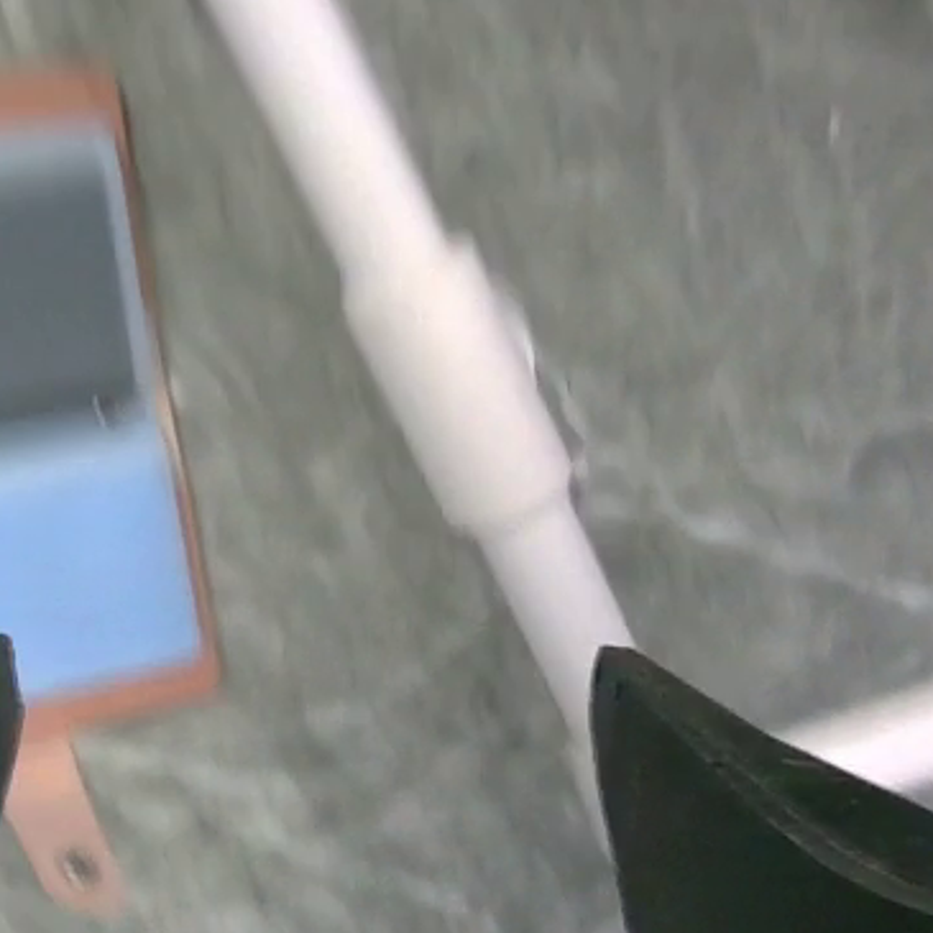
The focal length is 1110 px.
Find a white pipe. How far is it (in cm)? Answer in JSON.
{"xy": [435, 328], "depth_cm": 24.4}
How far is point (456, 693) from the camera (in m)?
0.332
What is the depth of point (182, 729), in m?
0.305
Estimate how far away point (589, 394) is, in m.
0.328
